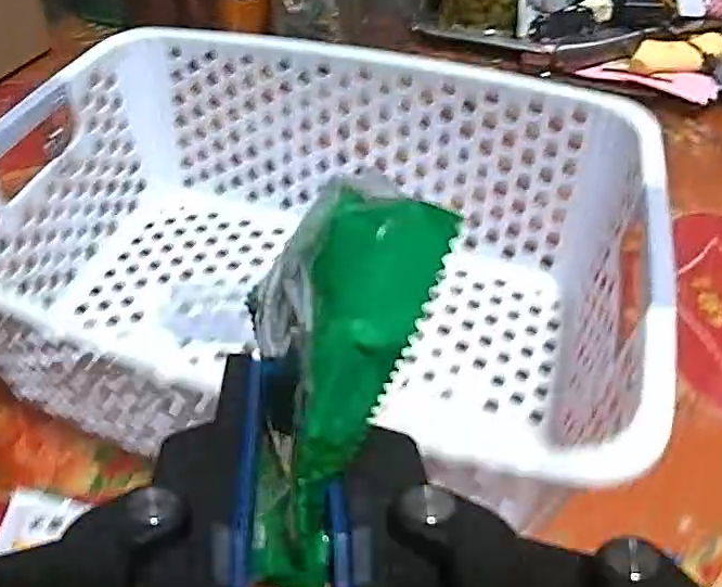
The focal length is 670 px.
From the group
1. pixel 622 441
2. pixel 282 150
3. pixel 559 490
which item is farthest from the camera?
pixel 282 150

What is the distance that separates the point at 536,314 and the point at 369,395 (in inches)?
11.99

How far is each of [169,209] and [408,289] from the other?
14.45 inches

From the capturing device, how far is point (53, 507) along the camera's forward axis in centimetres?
27.7

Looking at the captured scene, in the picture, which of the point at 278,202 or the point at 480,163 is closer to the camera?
the point at 480,163

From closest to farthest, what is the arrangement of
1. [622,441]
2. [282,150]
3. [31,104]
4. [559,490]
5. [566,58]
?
[622,441] < [559,490] < [31,104] < [282,150] < [566,58]

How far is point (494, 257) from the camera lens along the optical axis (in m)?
0.382

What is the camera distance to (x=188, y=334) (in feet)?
1.134

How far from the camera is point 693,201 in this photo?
1.465 ft

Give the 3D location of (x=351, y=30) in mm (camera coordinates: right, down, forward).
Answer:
(-5, -228, 550)

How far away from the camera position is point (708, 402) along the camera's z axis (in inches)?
13.05

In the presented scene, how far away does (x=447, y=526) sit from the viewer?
0.080 m

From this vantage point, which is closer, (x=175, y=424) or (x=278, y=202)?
(x=175, y=424)

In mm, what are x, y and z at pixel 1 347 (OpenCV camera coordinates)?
(-153, 27, 257)

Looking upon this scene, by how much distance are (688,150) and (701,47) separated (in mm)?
133

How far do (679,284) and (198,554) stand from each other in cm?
38.5

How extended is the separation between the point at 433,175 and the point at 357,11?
0.253 metres

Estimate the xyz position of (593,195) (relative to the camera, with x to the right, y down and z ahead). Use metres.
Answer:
(0.121, -0.047, 0.328)

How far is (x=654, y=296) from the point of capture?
0.700ft

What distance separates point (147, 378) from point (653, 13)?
56.2cm

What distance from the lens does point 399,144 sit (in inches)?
14.13

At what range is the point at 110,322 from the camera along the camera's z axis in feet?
1.159

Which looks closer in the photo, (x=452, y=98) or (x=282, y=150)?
(x=452, y=98)
